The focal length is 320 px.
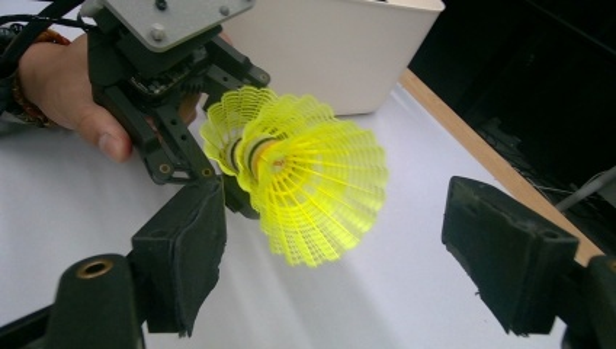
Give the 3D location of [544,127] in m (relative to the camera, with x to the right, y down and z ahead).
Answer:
(1.138, -0.231, 1.499)

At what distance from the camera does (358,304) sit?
24.7 cm

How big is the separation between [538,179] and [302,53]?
5.946ft

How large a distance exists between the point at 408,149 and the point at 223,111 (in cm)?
28.6

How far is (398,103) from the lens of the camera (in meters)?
0.465

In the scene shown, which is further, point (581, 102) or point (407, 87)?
point (581, 102)

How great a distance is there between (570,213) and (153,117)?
72.90 inches

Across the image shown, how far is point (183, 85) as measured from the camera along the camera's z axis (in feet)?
0.608

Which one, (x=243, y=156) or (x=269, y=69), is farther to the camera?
(x=269, y=69)

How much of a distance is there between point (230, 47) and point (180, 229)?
16.5cm

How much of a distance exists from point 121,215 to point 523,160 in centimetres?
193.5

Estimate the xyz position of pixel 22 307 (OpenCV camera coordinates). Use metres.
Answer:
(-0.166, 0.077, 0.183)

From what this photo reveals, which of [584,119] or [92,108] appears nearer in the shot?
[92,108]

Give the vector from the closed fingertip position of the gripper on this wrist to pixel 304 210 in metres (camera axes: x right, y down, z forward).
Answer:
(-0.010, 0.010, 0.053)

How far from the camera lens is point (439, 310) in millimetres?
264

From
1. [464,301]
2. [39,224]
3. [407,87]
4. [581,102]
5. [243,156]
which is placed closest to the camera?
[243,156]

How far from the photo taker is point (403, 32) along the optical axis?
31.9 centimetres

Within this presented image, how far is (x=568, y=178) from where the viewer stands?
148.7 cm

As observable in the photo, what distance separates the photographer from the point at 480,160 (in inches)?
18.05

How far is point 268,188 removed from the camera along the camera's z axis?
167 millimetres

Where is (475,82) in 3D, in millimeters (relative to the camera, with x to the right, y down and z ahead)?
(755, -416, 1398)

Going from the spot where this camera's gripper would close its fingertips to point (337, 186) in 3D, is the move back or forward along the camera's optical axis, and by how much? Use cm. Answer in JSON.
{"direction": "forward", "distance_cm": 5.4}

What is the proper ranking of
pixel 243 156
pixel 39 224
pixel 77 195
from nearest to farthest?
pixel 243 156 → pixel 39 224 → pixel 77 195

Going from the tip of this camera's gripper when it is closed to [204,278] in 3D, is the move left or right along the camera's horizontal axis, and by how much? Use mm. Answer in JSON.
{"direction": "left", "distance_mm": 34}

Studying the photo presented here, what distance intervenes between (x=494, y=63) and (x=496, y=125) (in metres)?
0.553

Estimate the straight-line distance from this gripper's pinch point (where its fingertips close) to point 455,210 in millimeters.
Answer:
40

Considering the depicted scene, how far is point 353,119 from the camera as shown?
0.403 m
